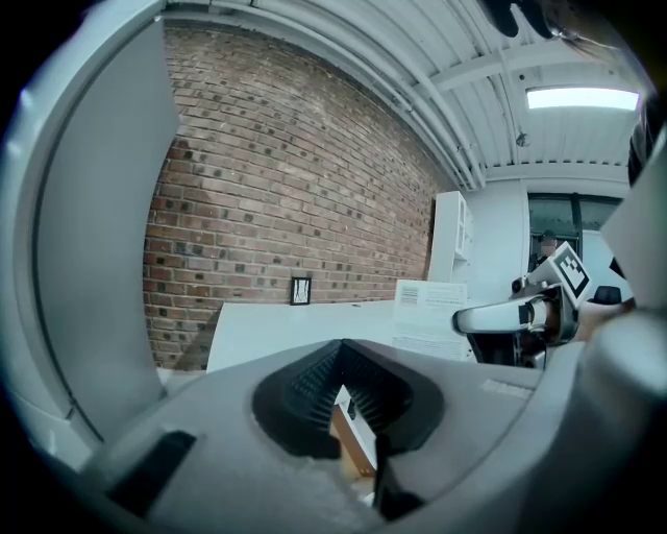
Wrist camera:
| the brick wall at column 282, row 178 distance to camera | 719 mm. |
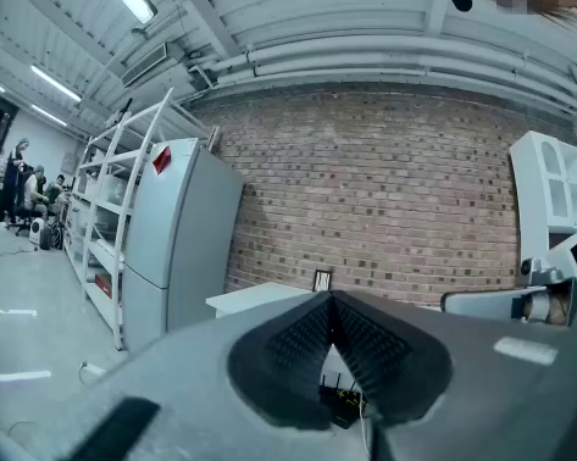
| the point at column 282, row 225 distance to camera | 1378 mm. |
